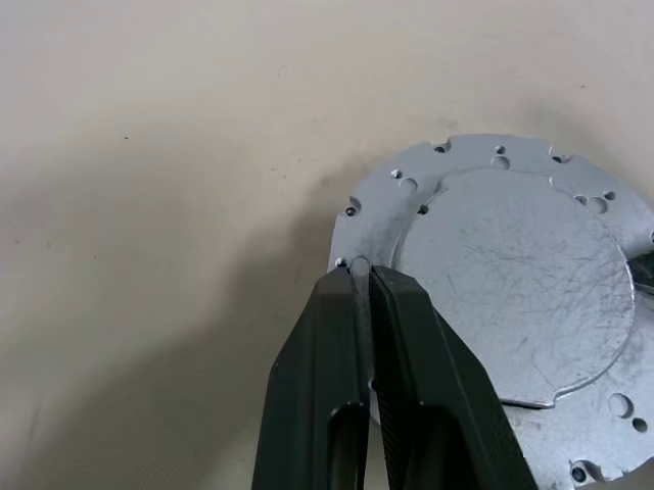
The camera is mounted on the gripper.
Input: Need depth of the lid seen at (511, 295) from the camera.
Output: 0.097 meters
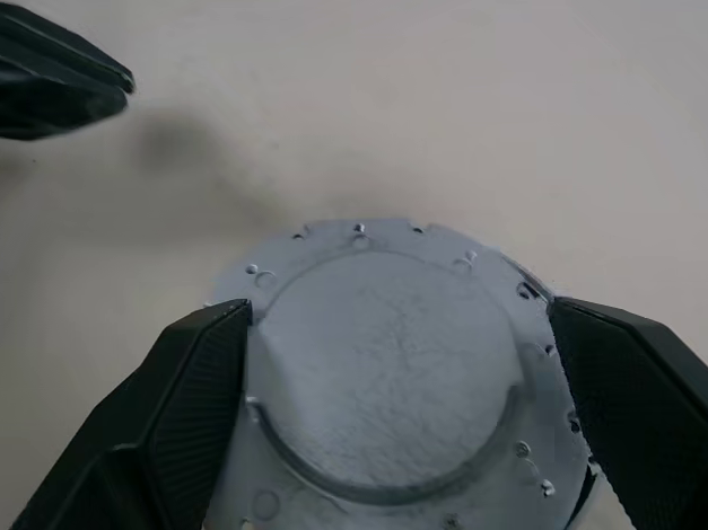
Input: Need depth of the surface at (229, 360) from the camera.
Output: 0.085 meters
